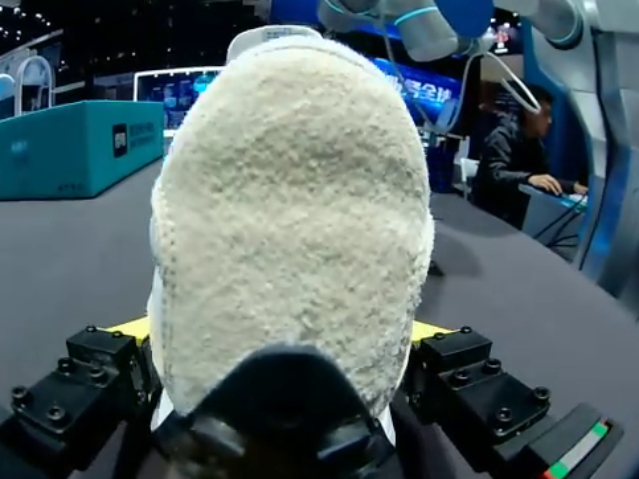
closer one? the point at (502, 97) / the shoe @ (294, 245)
Answer in JSON.
Answer:
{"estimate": "shoe @ (294, 245)"}
Tell me which of the point at (142, 349) and the point at (117, 159) is more distant from the lens. Answer in JSON.
Answer:
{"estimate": "point at (117, 159)"}
Check which of the point at (91, 184) and the point at (431, 373) is farther from the camera. Answer in JSON.
Answer:
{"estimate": "point at (91, 184)"}
Say which is nearer to the lens: the point at (420, 86) or the point at (127, 196). Answer in JSON.
Answer:
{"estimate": "point at (127, 196)"}
how far is the point at (142, 349) from the shoe @ (294, 245) in real life
(Unit: millimeters) Roughly is fine. Answer in JSON.
Answer:
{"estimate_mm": 66}
how far away is the point at (420, 86) from the point at (431, 373)
(Unit: millimeters) Roughly is fine. Answer in JSON.
Answer:
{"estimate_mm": 3029}
